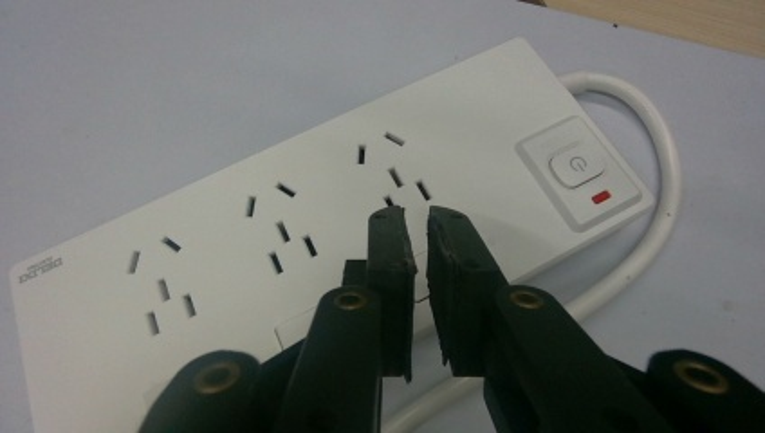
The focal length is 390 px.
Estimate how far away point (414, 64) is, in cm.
18.8
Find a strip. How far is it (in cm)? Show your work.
Location: (224, 244)
Edges: (25, 376), (646, 102)
Apparent size = sqrt((646 - 25)^2 + (376 - 102)^2) = 679 px
True size ≈ 24.9 cm
Distance = focal length * true size / apparent size = 390 * 24.9 / 679 = 14.3 cm
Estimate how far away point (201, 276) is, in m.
0.13
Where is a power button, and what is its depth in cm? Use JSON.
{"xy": [578, 166], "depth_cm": 13.5}
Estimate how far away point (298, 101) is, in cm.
18.5
